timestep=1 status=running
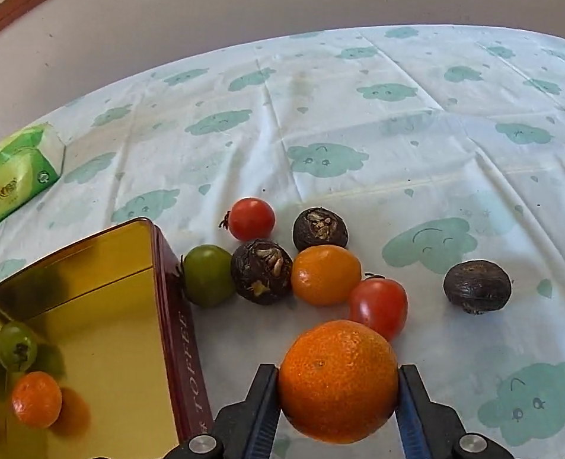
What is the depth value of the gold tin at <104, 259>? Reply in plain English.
About 232 mm from the camera.

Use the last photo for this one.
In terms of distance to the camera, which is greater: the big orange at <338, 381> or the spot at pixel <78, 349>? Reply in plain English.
The spot at pixel <78, 349> lies farther out.

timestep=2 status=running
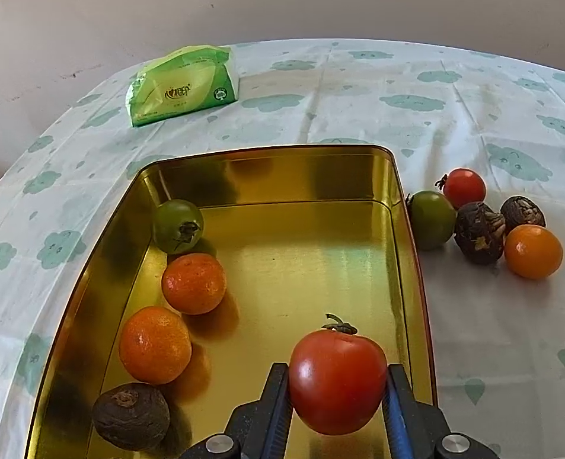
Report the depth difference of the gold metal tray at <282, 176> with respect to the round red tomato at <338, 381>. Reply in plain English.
Estimated 153 mm.

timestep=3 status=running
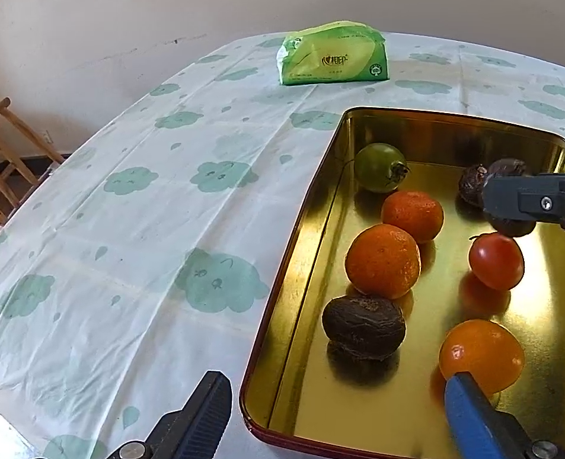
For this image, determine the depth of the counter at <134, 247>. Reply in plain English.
Estimated at 266 mm.

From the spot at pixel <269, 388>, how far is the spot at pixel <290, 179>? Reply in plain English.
Approximately 181 mm.

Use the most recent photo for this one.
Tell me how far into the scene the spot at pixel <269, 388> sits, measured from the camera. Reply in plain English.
I'd say 144 mm.

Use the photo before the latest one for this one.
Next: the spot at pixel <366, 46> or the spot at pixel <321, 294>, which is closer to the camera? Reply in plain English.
Should be the spot at pixel <321, 294>.

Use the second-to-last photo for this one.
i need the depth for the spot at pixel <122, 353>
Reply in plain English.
It's roughly 168 mm from the lens.

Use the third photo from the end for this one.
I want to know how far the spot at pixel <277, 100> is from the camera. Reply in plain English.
The depth is 389 mm.

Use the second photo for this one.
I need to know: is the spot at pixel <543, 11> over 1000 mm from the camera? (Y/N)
N

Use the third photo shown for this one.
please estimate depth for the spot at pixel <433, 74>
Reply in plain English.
Roughly 431 mm.

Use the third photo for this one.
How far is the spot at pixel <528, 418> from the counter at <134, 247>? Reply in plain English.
Looks like 280 mm.

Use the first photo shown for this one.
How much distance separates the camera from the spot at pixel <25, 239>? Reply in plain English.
320 mm or so.

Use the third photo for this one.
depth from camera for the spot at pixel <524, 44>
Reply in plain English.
It's about 641 mm away.

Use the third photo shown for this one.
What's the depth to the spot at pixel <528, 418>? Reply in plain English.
127 mm or so.

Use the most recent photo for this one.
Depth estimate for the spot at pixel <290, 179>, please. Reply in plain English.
Approximately 290 mm.

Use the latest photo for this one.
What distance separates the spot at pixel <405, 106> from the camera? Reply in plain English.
I'd estimate 365 mm.

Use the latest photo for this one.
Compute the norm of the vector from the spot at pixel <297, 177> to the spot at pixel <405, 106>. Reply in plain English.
Roughly 168 mm in a straight line.

